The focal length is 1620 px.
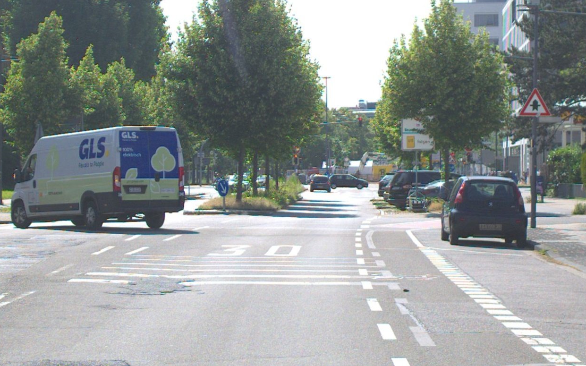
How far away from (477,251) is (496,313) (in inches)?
510

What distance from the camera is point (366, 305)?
1817 cm

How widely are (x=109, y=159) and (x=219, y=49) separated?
71.7 feet

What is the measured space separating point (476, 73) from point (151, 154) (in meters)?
23.3

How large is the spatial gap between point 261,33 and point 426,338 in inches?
1830

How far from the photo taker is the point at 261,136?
61300 mm

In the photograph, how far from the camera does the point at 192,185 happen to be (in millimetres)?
40359

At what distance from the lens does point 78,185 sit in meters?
41.8

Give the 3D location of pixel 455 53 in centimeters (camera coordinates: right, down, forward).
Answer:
(613, -484, 6108)

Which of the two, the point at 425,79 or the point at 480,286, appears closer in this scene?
the point at 480,286

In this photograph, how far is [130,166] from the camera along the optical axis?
39530mm

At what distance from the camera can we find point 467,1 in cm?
6158

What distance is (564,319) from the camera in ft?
55.5

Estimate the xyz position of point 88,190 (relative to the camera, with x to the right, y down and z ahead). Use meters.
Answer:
(-5.25, 0.19, 41.43)

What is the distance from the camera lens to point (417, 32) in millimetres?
61905

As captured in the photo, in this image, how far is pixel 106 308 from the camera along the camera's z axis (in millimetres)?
17533

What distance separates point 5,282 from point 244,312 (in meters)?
5.04

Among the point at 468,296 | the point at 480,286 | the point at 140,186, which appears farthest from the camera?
the point at 140,186

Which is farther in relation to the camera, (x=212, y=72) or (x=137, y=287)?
(x=212, y=72)

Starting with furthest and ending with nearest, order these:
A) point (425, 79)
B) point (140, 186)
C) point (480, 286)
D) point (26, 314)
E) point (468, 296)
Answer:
point (425, 79) → point (140, 186) → point (480, 286) → point (468, 296) → point (26, 314)

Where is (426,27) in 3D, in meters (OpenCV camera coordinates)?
(5.00, -5.78, 60.74)

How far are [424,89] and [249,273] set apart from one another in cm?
3812
